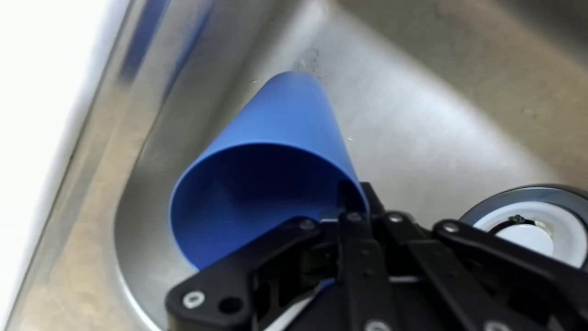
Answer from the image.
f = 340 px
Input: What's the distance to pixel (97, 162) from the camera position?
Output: 20.4 cm
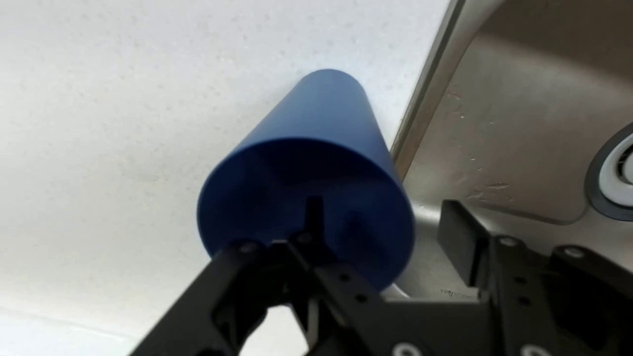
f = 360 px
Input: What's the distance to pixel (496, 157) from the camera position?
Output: 50.0 cm
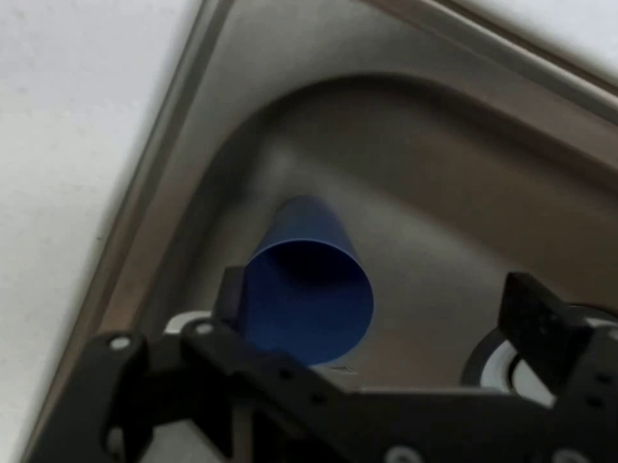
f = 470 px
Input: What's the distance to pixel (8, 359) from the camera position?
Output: 26.9 cm
